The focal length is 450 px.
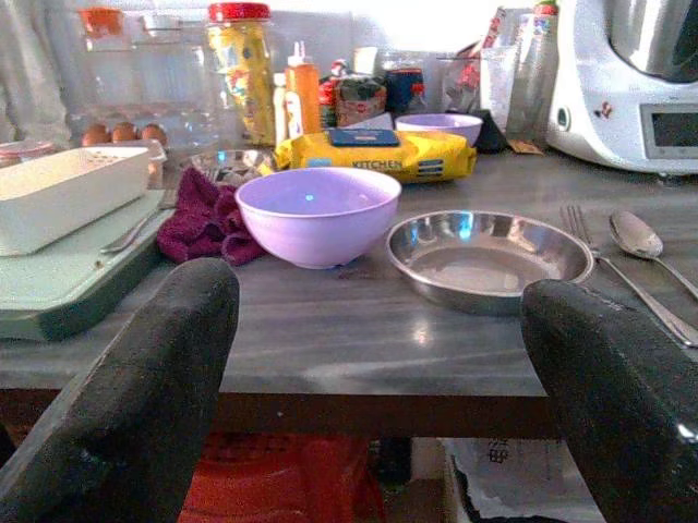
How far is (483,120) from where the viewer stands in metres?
0.752

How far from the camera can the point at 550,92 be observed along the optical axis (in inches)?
31.12

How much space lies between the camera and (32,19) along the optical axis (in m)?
0.776

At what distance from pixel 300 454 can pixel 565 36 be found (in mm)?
684

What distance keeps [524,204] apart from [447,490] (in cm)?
52.0

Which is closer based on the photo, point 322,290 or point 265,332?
point 265,332

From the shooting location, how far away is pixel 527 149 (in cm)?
75.3

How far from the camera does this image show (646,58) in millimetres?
618

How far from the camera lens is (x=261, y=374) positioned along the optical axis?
0.870 feet

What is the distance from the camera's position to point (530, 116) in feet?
2.658

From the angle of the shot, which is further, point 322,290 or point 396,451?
point 396,451

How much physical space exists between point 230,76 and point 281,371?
2.128ft

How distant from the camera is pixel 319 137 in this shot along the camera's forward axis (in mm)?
581

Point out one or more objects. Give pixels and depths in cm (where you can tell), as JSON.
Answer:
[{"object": "steel bowl", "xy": [484, 256], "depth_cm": 37.2}, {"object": "fork", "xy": [662, 314], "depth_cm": 30.1}, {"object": "spoon", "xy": [644, 234], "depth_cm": 39.3}, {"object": "lilac bowl", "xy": [316, 211]}, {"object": "crumpled maroon cloth", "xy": [202, 211], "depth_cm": 42.2}]

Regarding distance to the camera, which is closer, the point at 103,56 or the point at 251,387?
the point at 251,387

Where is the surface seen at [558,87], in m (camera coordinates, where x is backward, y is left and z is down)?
(-0.669, -0.310, -0.260)

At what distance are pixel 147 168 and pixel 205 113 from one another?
0.331 m

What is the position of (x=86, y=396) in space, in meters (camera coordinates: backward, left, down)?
(-0.057, 0.035, 0.018)
